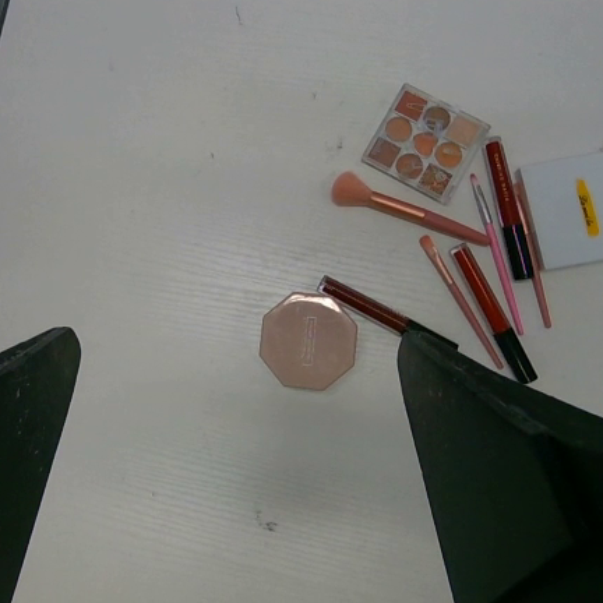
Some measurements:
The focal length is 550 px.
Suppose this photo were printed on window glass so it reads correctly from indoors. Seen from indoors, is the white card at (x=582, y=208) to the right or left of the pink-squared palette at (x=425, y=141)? right
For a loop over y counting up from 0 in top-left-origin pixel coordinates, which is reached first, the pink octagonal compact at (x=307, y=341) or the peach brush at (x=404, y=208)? the peach brush
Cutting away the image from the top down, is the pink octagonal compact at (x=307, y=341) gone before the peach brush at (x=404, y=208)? no
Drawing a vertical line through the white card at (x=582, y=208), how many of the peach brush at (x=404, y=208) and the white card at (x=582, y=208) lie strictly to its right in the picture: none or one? none
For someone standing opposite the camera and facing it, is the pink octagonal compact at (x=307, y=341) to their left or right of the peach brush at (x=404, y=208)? right
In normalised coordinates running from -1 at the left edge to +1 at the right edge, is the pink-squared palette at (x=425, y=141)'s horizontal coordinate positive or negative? positive
